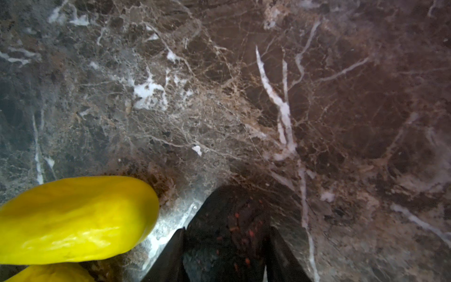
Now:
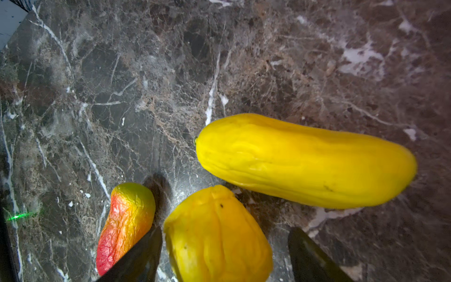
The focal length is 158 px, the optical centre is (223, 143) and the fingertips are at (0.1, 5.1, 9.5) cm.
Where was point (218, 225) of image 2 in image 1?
out of view
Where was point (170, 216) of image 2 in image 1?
out of view
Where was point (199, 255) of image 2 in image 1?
out of view
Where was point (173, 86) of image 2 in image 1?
out of view
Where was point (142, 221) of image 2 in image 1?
out of view
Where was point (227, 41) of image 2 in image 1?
[37, 100]
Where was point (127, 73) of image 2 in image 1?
out of view
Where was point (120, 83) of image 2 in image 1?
out of view
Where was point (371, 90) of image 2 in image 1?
[162, 120]
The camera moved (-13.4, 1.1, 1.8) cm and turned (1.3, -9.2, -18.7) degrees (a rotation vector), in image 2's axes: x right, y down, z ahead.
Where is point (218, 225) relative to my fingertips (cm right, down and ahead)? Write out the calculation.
Same point in image 1: out of view, so can't triangulate
Depth by eye ~ 9.2 cm
Right of the camera ~ -0.3 cm
Down from the camera ~ 4.4 cm
From the fingertips = (right, down, depth) - fingertips = (-0.3, 4.4, 9.2) - (0.1, 5.1, 9.5) = (-0.4, -0.7, -0.3) cm
If I closed now, would that point be between the fingertips? yes
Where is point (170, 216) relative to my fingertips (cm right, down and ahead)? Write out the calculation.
Same point in image 1: out of view, so can't triangulate
Depth by eye ~ 10.2 cm
Right of the camera ~ -3.4 cm
Down from the camera ~ 4.4 cm
From the fingertips = (right, down, depth) - fingertips = (-3.4, 4.4, 10.2) - (0.1, 5.1, 9.5) = (-3.5, -0.7, 0.7) cm
If I closed now, would that point be between the fingertips? maybe
